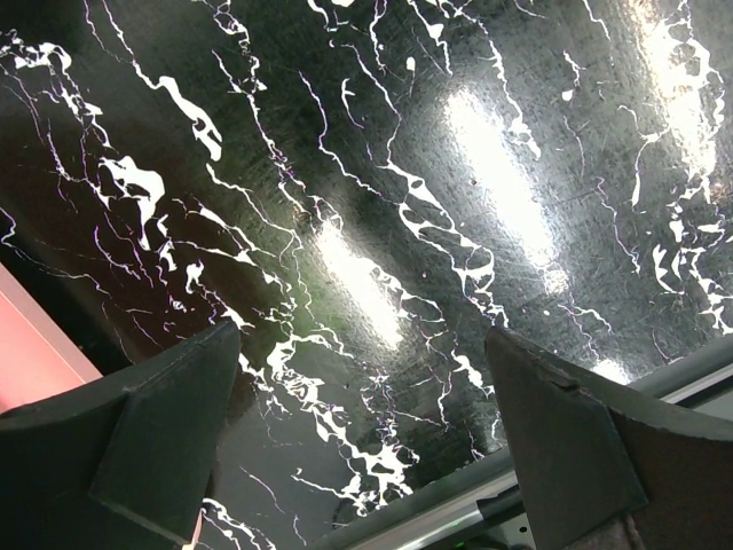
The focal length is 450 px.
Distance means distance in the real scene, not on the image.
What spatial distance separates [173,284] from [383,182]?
0.149 metres

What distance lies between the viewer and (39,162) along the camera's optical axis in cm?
26.2

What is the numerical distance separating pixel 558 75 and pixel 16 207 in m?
0.330

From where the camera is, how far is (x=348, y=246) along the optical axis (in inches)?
10.98

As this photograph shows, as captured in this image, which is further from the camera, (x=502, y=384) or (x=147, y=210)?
(x=147, y=210)

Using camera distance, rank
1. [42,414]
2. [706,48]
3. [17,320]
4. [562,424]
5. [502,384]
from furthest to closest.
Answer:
[17,320] → [706,48] → [502,384] → [562,424] → [42,414]

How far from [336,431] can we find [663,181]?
0.269m

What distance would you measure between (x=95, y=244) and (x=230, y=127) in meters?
0.115

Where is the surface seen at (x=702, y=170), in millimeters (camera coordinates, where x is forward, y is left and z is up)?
(263, -200, 65)

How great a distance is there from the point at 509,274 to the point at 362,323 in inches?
3.92

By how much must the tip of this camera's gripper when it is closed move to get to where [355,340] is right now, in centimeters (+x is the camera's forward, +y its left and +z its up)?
(15.1, 0.6, -2.2)

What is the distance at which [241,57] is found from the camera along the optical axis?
0.802 feet

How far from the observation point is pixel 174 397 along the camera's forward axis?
9.9cm

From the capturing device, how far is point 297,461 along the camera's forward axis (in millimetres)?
332

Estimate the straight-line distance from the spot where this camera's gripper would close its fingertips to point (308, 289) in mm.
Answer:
144

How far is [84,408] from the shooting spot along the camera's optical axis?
75mm

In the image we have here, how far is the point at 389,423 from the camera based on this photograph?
1.053 feet

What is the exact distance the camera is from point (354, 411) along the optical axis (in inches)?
12.51

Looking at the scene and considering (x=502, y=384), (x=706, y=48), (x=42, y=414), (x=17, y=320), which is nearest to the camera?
(x=42, y=414)

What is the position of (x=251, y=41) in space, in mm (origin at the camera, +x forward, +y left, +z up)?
(242, 64, 130)

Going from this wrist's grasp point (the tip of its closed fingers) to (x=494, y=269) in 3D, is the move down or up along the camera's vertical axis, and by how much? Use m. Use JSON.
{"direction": "up", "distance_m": 0.025}

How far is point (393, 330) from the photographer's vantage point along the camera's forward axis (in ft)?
0.975

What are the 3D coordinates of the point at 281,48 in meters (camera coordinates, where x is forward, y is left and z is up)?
(0.243, 0.048, 0.126)

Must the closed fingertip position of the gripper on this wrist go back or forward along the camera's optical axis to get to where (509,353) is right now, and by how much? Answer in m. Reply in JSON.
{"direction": "back", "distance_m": 0.022}

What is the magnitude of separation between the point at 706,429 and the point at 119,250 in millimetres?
300

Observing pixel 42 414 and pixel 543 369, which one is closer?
pixel 42 414

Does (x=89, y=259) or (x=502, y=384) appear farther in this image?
(x=89, y=259)
